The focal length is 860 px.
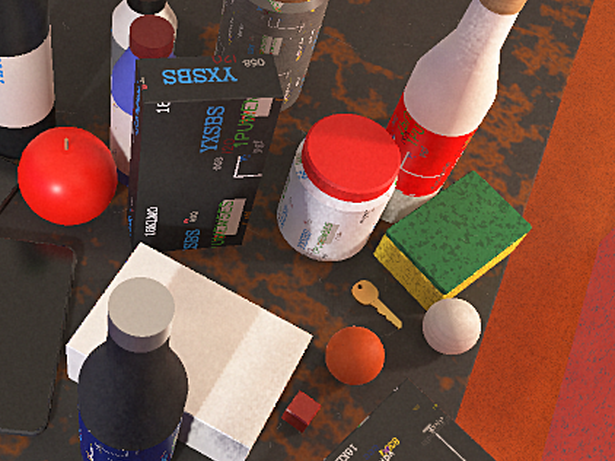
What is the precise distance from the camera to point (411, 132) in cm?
63.8

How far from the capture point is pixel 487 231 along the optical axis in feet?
2.265

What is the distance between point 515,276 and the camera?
1715mm

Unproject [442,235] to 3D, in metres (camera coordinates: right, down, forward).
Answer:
(0.104, 0.005, 0.679)

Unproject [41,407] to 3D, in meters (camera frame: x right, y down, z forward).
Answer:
(-0.181, 0.120, 0.565)

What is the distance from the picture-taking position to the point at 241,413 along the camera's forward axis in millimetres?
544

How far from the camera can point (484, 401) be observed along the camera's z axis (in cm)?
155.1

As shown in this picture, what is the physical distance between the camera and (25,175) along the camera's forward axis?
0.611 m

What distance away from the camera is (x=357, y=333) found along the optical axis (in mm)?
612

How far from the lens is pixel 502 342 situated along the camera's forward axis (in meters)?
1.627

